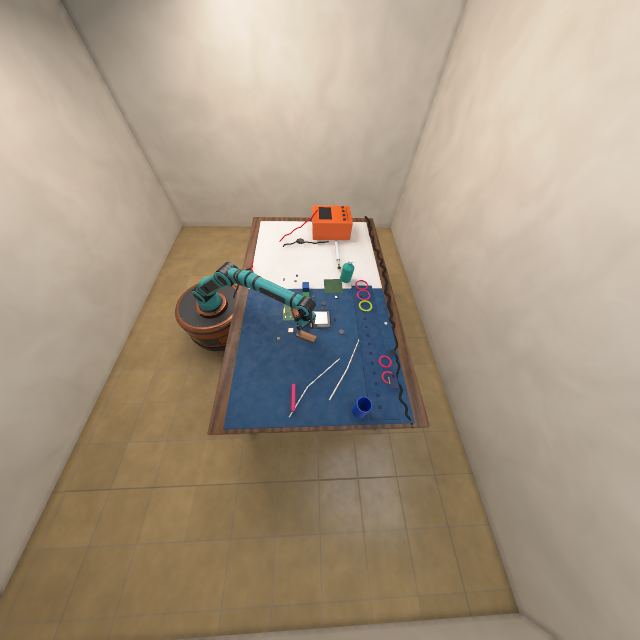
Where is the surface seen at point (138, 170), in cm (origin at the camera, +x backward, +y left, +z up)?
(-244.8, 198.0, 163.1)

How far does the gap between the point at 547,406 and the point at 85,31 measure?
4213mm

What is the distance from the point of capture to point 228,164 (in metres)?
2.637

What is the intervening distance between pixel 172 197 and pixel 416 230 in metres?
3.118

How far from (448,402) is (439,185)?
2.035 m

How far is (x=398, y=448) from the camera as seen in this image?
181.9 cm

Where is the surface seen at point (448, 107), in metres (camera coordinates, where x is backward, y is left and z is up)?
(-1.994, -1.142, 1.889)

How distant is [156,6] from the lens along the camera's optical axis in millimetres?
1725

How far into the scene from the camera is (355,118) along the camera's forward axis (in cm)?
232.6

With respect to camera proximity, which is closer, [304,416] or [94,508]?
[304,416]

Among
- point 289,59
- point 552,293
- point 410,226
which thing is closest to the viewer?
point 552,293

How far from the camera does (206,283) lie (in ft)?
5.068

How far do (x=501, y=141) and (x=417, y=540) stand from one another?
2.705 meters

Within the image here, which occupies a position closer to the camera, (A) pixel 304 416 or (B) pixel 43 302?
(A) pixel 304 416

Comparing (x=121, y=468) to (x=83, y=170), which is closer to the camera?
(x=121, y=468)

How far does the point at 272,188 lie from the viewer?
9.456 feet

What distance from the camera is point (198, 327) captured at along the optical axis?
6.117ft

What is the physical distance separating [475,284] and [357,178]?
2007 millimetres

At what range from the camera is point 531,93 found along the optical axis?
4.121 ft

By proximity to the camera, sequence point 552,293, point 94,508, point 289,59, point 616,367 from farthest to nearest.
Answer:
point 289,59 → point 94,508 → point 552,293 → point 616,367

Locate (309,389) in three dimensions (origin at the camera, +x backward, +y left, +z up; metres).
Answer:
(-1.293, 0.061, -0.401)

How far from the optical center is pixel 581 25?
1.025 meters

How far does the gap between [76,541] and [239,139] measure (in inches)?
142.48
